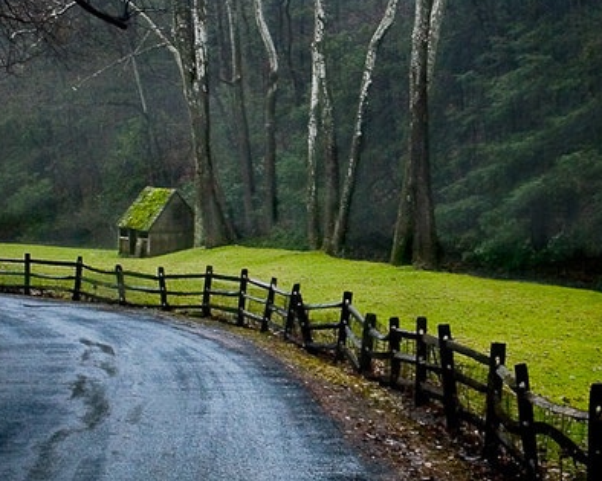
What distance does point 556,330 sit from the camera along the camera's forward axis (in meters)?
18.7

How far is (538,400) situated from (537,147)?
94.5 feet

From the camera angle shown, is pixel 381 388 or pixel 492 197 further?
pixel 492 197

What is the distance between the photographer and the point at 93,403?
12.3 meters

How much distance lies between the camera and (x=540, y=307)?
72.2ft

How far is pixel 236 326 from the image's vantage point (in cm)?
2447

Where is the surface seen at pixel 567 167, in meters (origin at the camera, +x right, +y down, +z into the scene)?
(9.38, -2.58, 33.96)

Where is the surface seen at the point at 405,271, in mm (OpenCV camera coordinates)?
(3116, 904, 28999)

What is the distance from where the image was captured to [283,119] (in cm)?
5287

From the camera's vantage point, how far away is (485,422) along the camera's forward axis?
33.6 feet

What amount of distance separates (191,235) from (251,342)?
24.0 m

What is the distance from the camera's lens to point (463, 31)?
42508mm

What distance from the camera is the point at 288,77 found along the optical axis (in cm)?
5400

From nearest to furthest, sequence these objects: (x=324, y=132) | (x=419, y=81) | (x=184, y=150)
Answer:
(x=419, y=81)
(x=324, y=132)
(x=184, y=150)

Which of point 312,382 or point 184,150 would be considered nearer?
point 312,382

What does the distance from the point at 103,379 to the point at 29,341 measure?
5.38m

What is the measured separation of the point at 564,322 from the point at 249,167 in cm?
2706

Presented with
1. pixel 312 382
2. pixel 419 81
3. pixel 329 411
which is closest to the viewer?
pixel 329 411

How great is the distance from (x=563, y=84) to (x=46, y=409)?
2721cm

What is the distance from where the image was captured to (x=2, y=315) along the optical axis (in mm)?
24737

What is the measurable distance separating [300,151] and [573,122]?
16.0 metres

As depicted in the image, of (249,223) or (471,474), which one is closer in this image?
(471,474)

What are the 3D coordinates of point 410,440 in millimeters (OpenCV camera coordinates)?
(1216, 2220, 10895)
